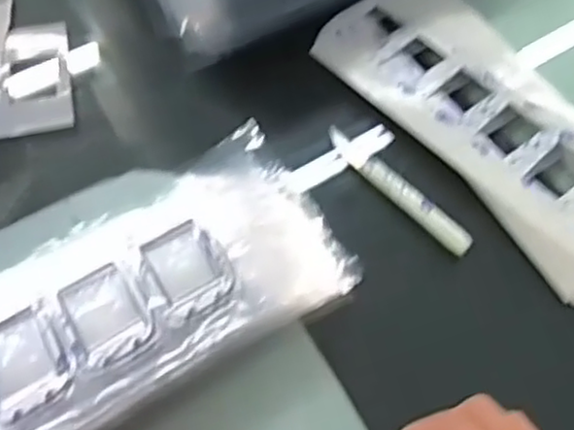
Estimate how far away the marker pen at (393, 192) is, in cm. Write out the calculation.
Edge pixels: (329, 130), (468, 251)
Real span parallel to the image plane ≈ 10.8 cm
Span in the image = sqrt((468 - 329)^2 + (251 - 130)^2) = 184 px
Focal length ≈ 680 px
Depth = focal length * real span / span in the image = 680 * 10.8 / 184 = 39.9 cm
